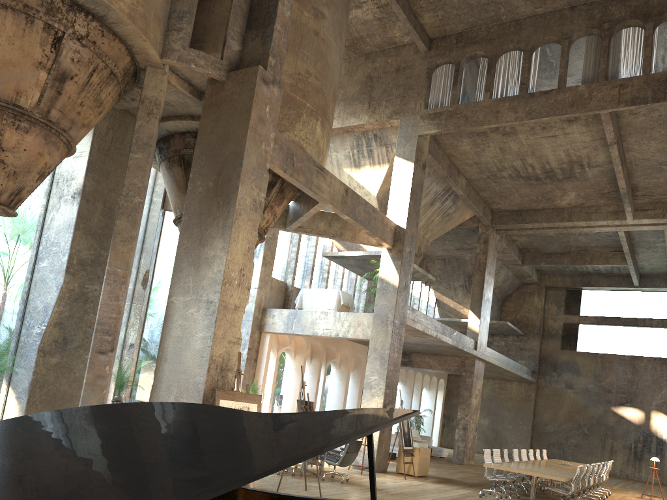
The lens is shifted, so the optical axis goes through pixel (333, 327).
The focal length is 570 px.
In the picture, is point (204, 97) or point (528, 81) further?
point (528, 81)

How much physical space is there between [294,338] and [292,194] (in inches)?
278

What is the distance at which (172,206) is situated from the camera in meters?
12.1

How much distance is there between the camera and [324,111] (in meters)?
12.0

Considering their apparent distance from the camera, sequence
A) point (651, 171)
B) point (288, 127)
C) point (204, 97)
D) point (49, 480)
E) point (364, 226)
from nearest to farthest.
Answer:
point (49, 480)
point (204, 97)
point (288, 127)
point (364, 226)
point (651, 171)

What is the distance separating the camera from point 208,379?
26.8 ft

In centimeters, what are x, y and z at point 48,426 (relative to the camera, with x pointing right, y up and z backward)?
(-91, -31, -182)

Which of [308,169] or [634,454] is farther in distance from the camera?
[634,454]

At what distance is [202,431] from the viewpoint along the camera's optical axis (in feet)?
5.66

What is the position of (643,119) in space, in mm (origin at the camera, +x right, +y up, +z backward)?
(7520, 5040, -13869)

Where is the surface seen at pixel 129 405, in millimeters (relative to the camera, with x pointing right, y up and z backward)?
(-752, -287, -2108)

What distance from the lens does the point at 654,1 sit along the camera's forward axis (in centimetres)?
1257

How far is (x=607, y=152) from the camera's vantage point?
1574cm

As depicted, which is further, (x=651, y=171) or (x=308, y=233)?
(x=651, y=171)

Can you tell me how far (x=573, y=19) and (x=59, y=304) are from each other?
42.4 ft

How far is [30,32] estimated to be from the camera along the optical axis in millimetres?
7503

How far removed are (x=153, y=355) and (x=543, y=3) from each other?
46.7 m

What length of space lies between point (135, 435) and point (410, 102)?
15334 millimetres

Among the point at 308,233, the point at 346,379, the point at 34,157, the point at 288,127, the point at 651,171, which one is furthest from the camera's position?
the point at 346,379

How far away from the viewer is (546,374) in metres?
28.4

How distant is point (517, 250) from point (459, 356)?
6.93 meters

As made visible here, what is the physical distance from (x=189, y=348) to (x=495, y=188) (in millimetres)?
14085

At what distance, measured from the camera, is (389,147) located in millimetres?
16325
